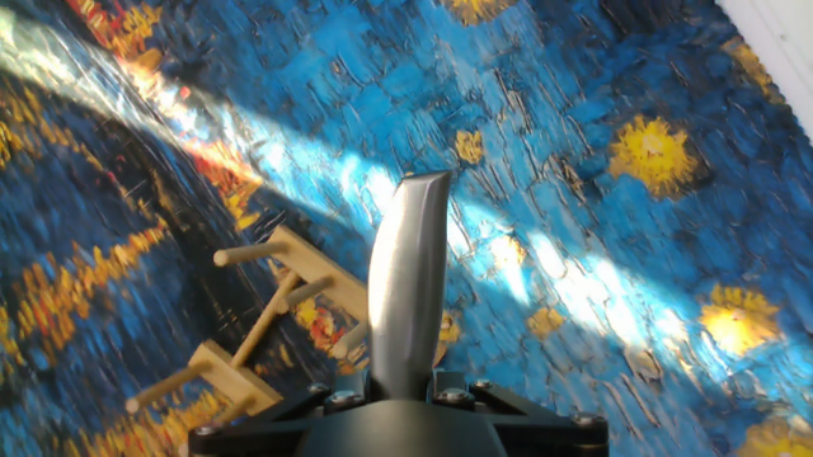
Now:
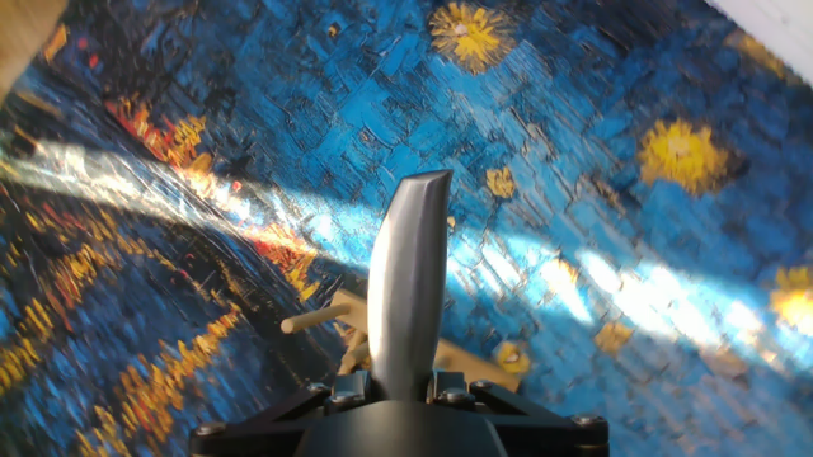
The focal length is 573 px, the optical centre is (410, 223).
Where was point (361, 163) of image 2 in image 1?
[327, 95]
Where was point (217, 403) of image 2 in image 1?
[128, 318]
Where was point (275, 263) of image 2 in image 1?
[214, 184]
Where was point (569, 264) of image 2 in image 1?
[519, 243]
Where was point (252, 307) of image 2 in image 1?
[181, 226]
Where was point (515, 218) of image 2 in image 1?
[476, 187]
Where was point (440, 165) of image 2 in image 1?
[410, 116]
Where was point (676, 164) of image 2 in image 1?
[645, 162]
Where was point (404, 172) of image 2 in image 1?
[372, 116]
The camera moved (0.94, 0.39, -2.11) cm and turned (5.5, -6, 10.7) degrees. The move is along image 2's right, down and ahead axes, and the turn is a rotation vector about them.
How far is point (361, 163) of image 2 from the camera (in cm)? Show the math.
In image 1: (327, 95)
Lens distortion: small
Without the rotation = (327, 95) rotated by (-5.5, 6, -10.7) degrees = (371, 164)
Shift in x = 371 − 361 = 10 px
Pixels from centre = 371 − 410 = -39 px
Depth = (focal length × move right − pixels from centre × move ahead) / shift = (573 × 0.94 − (-39) × (-2.11)) / 10 = (538.62 − 82.29) / 10 = 456.33 / 10 = 45.6 cm
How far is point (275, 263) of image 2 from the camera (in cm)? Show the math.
In image 1: (214, 184)
Lens distortion: small
Without the rotation = (214, 184) rotated by (-5.5, 6, -10.7) degrees = (280, 270)
Shift in y = 270 − 263 = 7 px, too small to triangulate
Estimated depth ≈ 48.8 cm
